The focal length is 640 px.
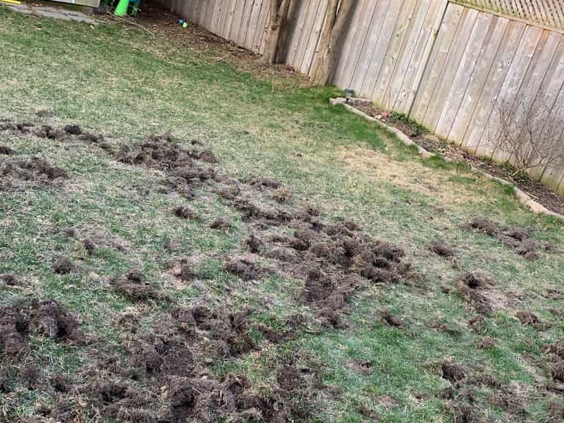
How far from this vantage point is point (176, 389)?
101 inches

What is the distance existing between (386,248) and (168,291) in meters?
1.80

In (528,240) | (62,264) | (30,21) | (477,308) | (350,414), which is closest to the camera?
(350,414)

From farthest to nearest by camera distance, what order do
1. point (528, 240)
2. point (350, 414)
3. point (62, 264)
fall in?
1. point (528, 240)
2. point (62, 264)
3. point (350, 414)

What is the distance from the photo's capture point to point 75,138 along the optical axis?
16.8ft

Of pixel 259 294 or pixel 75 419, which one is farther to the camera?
pixel 259 294

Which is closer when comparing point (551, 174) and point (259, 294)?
point (259, 294)

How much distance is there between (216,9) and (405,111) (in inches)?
182

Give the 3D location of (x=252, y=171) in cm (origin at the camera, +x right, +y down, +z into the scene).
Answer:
(-25, -34, 549)

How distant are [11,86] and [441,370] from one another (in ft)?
15.5

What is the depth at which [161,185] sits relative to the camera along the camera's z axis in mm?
4684

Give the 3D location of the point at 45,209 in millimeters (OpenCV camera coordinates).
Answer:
(-1439, -11, 3850)

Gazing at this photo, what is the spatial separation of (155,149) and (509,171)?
3724 mm

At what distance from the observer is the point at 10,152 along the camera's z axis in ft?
14.8

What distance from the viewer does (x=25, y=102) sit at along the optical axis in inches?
221

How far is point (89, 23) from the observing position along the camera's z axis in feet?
31.5

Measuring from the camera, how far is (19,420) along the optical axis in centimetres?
223

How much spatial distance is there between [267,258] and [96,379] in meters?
1.70

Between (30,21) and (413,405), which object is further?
(30,21)

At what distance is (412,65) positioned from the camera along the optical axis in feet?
26.1

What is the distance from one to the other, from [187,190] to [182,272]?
4.28 feet

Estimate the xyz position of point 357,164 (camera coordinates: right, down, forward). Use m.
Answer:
(0.73, -0.45, 6.35)

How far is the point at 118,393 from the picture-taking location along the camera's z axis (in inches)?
97.6
